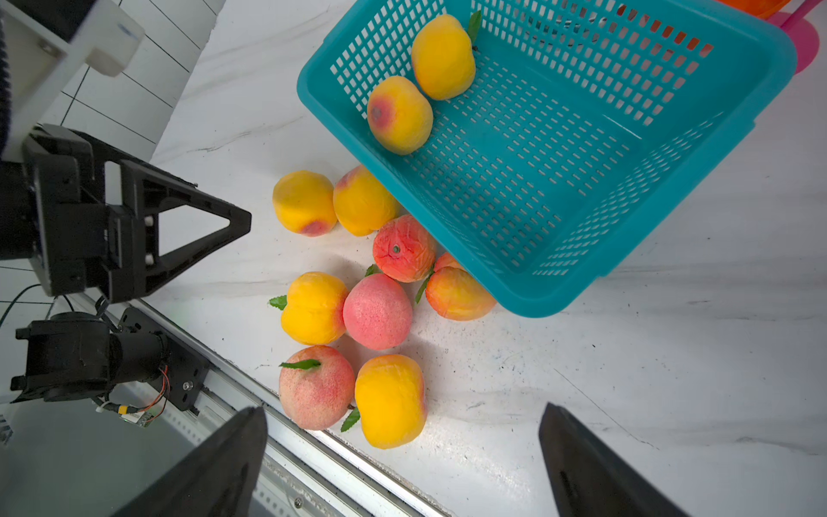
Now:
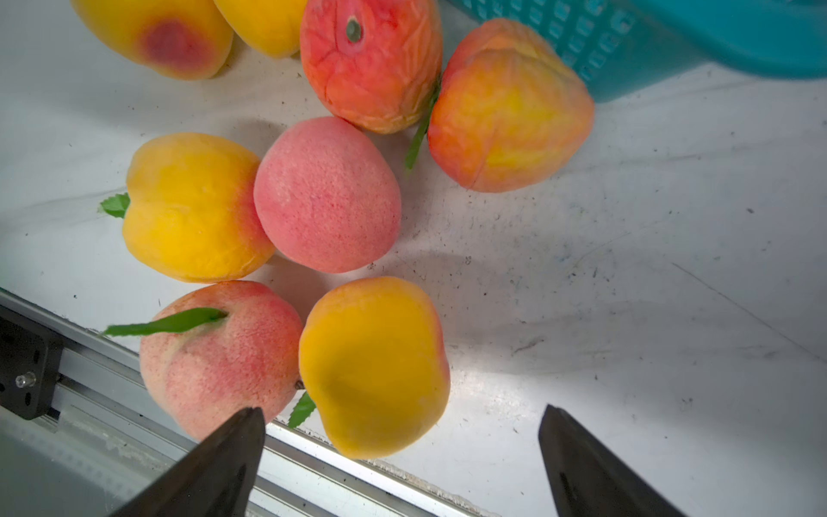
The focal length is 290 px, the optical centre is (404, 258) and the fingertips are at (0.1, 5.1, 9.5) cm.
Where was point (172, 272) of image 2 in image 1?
[300, 339]
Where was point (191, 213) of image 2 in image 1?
[316, 314]
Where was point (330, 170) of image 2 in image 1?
[379, 305]
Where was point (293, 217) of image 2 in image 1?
[361, 323]
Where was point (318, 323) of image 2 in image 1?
[365, 374]
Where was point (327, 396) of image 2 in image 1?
[367, 410]
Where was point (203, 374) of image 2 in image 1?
[312, 390]
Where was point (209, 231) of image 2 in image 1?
[321, 323]
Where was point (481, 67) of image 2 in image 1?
[444, 276]
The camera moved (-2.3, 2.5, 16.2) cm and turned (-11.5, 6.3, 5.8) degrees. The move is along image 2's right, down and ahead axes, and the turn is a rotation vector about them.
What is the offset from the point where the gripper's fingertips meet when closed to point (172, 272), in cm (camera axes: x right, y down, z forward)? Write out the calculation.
Match in image 1: (300, 339)
Lens distortion: small
Corrected for the turn = (300, 339) rotated by (11.5, -6.3, -5.8) degrees = (273, 293)
Disparity in x = 273 − 172 = 101 px
Pixels from centre = 273 − 404 = -131 px
Depth = (focal length × move right − pixels from centre × move ahead) / disparity = (290 × (-2.3) − (-131) × 16.2) / 101 = (-667 − (-2122.2)) / 101 = 1455.2 / 101 = 14.4 cm
Right of the camera = (x − centre x) × depth / focal length = (172 − 404) × 14.4 / 290 = -11.5 cm
Down from the camera = (y − centre y) × depth / focal length = (272 − 258) × 14.4 / 290 = 0.7 cm
From the fingertips = (right, down, depth) − fingertips = (-11.5, 0.7, 14.4) − (0.1, 5.1, 9.5) = (-11.6, -4.4, 4.9) cm
Between the fingers? no
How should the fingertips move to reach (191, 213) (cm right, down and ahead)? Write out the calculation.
Match in image 1: (316, 314)
Lens distortion: small
Corrected for the turn = (316, 314) rotated by (11.5, -6.3, -5.8) degrees = (286, 267)
Disparity in x = 286 − 191 = 95 px
Pixels from centre = 286 − 404 = -118 px
Depth = (focal length × move right − pixels from centre × move ahead) / disparity = (290 × (-2.3) − (-118) × 16.2) / 95 = (-667 − (-1911.6)) / 95 = 1244.6 / 95 = 13.1 cm
Right of the camera = (x − centre x) × depth / focal length = (191 − 404) × 13.1 / 290 = -9.6 cm
Down from the camera = (y − centre y) × depth / focal length = (213 − 258) × 13.1 / 290 = -2.0 cm
From the fingertips = (right, down, depth) − fingertips = (-9.6, -2.0, 13.1) − (0.1, 5.1, 9.5) = (-9.7, -7.1, 3.6) cm
Between the fingers? no
